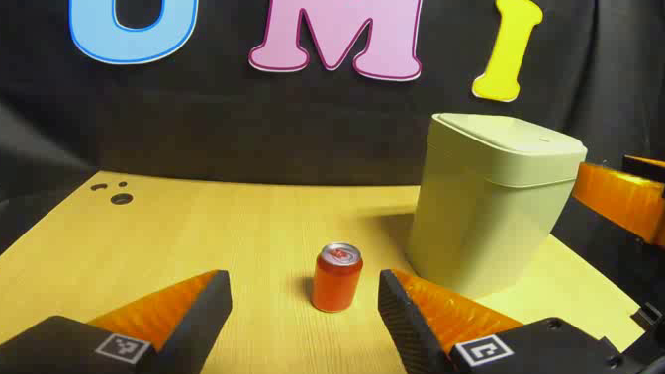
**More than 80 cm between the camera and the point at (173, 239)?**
Nope.

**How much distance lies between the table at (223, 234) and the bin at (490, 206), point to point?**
Estimated: 46.5 cm.

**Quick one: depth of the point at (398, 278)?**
Around 15.2 cm.

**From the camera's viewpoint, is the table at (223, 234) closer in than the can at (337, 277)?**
Nope.

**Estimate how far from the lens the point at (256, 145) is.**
It's roughly 69.9 cm from the lens.

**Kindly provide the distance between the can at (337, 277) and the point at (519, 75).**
That's roughly 69.1 cm.

